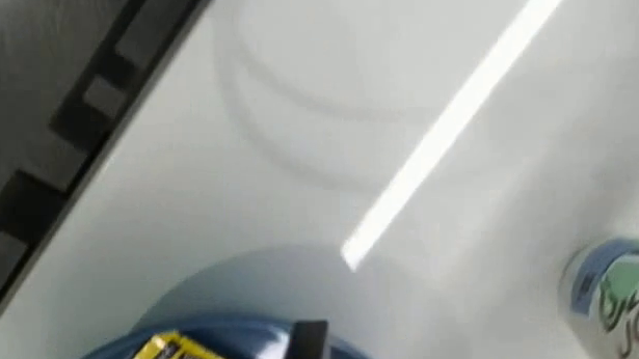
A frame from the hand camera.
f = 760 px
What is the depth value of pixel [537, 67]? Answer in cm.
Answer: 33.4
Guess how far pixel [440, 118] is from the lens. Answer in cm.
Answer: 33.5
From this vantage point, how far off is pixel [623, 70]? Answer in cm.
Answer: 33.9
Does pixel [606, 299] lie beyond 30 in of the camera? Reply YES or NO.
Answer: NO
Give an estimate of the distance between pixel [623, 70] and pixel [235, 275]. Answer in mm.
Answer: 198
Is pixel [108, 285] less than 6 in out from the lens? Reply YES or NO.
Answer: NO
